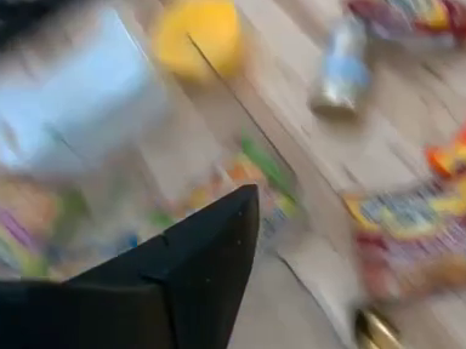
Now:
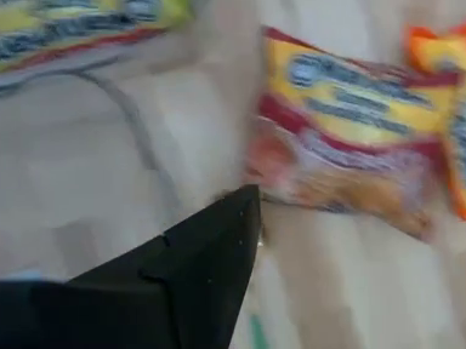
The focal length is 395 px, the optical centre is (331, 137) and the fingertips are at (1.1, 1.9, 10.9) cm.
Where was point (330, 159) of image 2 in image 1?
[413, 257]
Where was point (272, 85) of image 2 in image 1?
[358, 225]
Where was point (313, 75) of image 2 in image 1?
[378, 208]
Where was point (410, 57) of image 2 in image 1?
[437, 169]
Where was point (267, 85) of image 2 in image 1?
[356, 226]
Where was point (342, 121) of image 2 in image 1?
[409, 228]
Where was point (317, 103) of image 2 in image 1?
[389, 223]
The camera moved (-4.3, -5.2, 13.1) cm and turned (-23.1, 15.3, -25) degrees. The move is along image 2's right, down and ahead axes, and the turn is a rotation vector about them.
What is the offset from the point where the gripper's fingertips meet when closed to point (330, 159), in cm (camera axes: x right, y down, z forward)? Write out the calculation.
Same point in image 1: (413, 257)
Lens distortion: small
With the camera's turn undone = (413, 257) rotated by (23.1, -15.3, 25) degrees = (285, 97)
Disparity in y = 97 - 159 = -62 px
Pixels from centre = 97 - 137 = -40 px
Depth = (focal length * move down - pixels from centre * move ahead) / disparity = (395 * (-5.2) - (-40) * 13.1) / (-62) = (-2054 - (-524)) / (-62) = -1530 / (-62) = 24.7 cm
Right of the camera = (x - centre x) * depth / focal length = (330 - 331) * 24.7 / 395 = -0.1 cm
Down from the camera = (y - centre y) * depth / focal length = (159 - 137) * 24.7 / 395 = 1.4 cm
Offset = (right, down, depth) - fingertips = (-0.1, 1.4, 24.7) - (1.1, 1.9, 10.9) = (-1.2, -0.5, 13.8) cm
Between the fingers? no
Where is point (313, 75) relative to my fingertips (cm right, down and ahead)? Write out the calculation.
Same point in image 1: (378, 208)
Lens distortion: small
With the camera's turn undone = (378, 208) rotated by (23.1, -15.3, 25) degrees = (274, 41)
Disparity in x = 274 - 313 = -39 px
Pixels from centre = 274 - 331 = -57 px
Depth = (focal length * move right - pixels from centre * move ahead) / disparity = (395 * (-4.3) - (-57) * 13.1) / (-39) = (-1698.5 - (-746.7)) / (-39) = -951.8 / (-39) = 24.4 cm
Right of the camera = (x - centre x) * depth / focal length = (313 - 331) * 24.4 / 395 = -1.1 cm
Down from the camera = (y - centre y) * depth / focal length = (75 - 137) * 24.4 / 395 = -3.8 cm
Offset = (right, down, depth) - fingertips = (-1.1, -3.8, 24.4) - (1.1, 1.9, 10.9) = (-2.2, -5.7, 13.5) cm
Between the fingers? no
